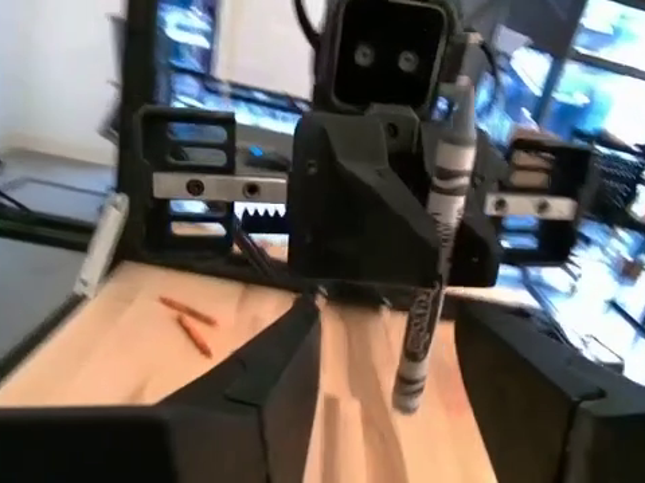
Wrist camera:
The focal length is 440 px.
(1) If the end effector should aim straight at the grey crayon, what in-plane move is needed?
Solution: right by 14 mm, then up by 41 mm
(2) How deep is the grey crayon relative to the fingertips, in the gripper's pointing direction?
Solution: 12 mm
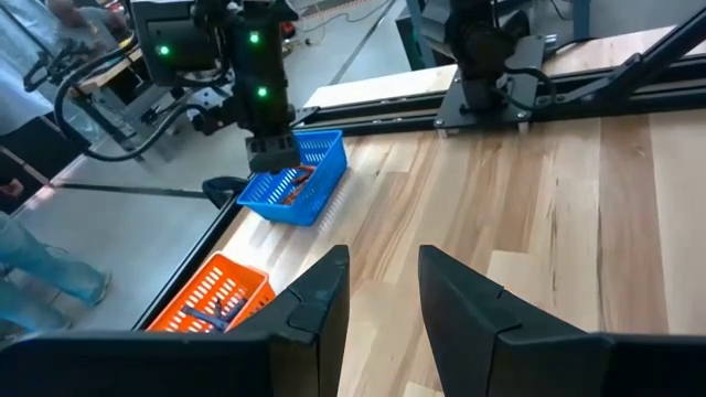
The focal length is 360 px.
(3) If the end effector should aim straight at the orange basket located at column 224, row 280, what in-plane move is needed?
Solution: left by 178 mm, then down by 195 mm
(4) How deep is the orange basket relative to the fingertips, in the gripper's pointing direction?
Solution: 296 mm
